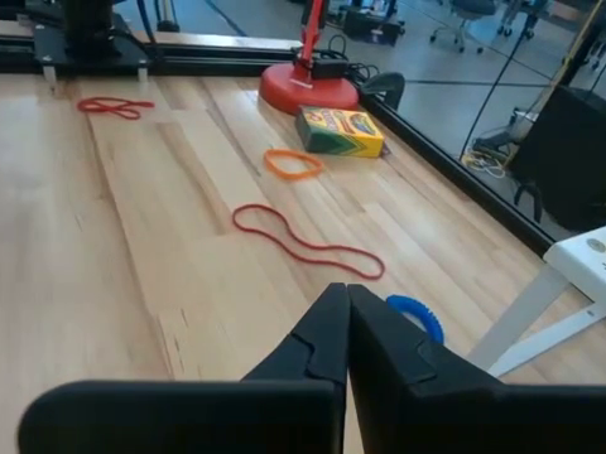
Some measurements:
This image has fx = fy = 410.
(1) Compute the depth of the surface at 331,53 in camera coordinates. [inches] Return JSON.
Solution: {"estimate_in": 25.8}
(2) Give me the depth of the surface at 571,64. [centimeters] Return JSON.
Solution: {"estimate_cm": 246.3}
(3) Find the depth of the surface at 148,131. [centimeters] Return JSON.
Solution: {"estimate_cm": 45.7}
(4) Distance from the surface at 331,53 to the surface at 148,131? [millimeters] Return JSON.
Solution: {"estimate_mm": 342}
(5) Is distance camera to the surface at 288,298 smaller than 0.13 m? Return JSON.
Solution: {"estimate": false}
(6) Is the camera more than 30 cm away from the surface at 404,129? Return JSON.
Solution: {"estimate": true}
